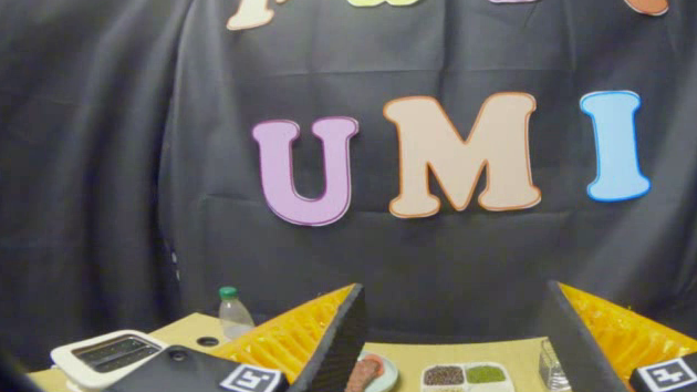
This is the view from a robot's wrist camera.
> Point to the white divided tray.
(x=468, y=385)
